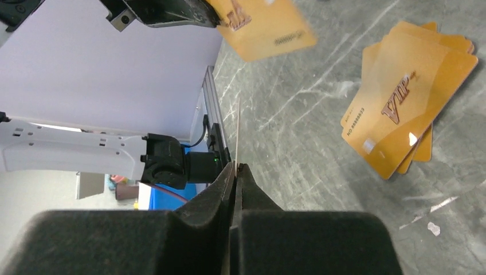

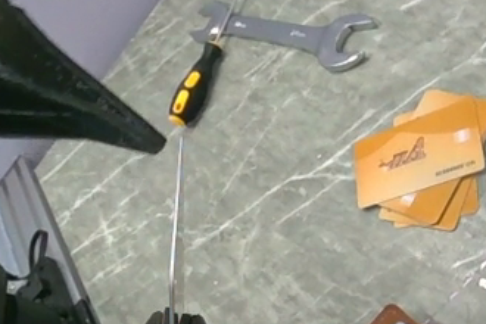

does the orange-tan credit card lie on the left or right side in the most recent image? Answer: Right
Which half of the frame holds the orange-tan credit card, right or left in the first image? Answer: Right
